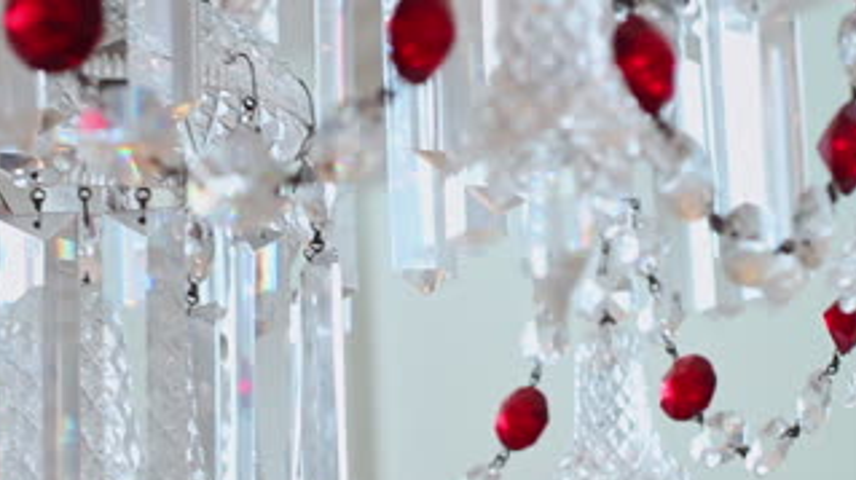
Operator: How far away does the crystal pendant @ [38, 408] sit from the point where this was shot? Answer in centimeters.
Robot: The z-distance from the camera to the crystal pendant @ [38, 408] is 98.5 cm.
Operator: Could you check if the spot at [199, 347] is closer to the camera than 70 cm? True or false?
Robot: false
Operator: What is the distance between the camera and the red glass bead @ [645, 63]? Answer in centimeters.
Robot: As far as I can tell, the red glass bead @ [645, 63] is 72.4 cm from the camera.
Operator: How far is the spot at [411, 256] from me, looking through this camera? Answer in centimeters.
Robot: The spot at [411, 256] appears at a camera distance of 86.7 cm.
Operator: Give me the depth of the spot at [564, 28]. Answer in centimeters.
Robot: Relative to the camera, the spot at [564, 28] sits at a depth of 71.2 cm.
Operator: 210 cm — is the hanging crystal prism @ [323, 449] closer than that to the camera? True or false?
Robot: true
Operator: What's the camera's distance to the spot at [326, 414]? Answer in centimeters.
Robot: From the viewpoint of this photo, the spot at [326, 414] is 94.2 cm away.
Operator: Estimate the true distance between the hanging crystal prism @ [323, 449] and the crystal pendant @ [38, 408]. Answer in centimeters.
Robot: The distance from the hanging crystal prism @ [323, 449] to the crystal pendant @ [38, 408] is 9.3 cm.
